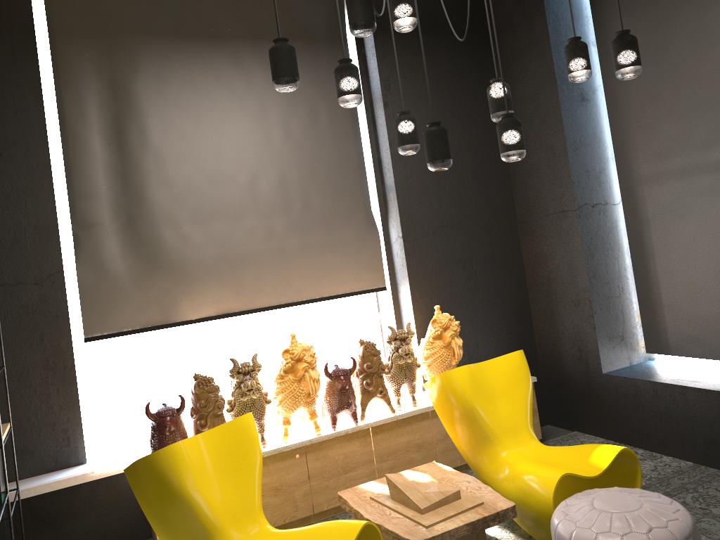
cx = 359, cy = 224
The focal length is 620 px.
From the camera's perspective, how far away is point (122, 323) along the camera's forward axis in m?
4.04

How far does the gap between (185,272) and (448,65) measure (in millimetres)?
2647

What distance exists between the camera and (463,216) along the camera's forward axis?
16.3 feet

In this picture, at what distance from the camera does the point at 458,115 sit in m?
5.06

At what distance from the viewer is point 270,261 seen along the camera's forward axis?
14.7 feet

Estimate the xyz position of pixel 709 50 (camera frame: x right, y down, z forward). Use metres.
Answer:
(2.24, -1.12, 3.99)

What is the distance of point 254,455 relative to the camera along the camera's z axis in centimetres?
308

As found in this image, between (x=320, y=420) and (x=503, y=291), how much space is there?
185 cm

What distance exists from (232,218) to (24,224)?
4.27 feet

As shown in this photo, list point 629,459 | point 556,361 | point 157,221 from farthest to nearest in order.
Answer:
1. point 556,361
2. point 157,221
3. point 629,459

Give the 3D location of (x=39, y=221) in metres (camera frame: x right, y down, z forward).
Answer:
(-2.00, -0.02, 3.89)

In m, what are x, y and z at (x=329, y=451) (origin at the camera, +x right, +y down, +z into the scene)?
(-0.19, 1.42, 3.90)

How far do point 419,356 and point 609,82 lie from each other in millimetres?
2519

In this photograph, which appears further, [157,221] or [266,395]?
[157,221]

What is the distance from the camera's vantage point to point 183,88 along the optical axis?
435 centimetres

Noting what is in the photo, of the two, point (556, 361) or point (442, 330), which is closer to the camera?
point (442, 330)

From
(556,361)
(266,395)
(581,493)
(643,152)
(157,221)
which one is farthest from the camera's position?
(556,361)

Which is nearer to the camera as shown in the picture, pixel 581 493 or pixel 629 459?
pixel 581 493

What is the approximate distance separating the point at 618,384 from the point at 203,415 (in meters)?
2.86

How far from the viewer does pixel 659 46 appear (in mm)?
4311

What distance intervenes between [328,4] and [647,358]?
369 centimetres

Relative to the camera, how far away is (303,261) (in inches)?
181

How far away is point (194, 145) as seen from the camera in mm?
4342
